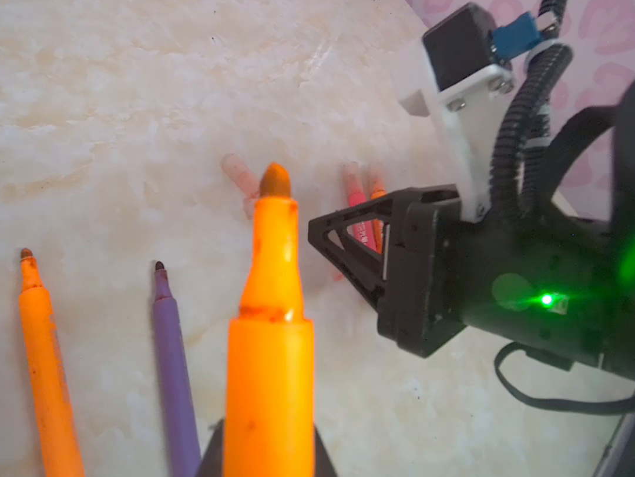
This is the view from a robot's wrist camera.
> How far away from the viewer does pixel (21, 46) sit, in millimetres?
I'd estimate 267 mm.
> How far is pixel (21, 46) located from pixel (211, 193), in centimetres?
I get 18.0 cm.
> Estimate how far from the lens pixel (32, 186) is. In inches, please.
Roughly 9.0 in from the viewpoint.
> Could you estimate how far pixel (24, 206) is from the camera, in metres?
0.220 m from the camera.
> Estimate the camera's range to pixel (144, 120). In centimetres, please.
Roughly 29.7 cm from the viewpoint.
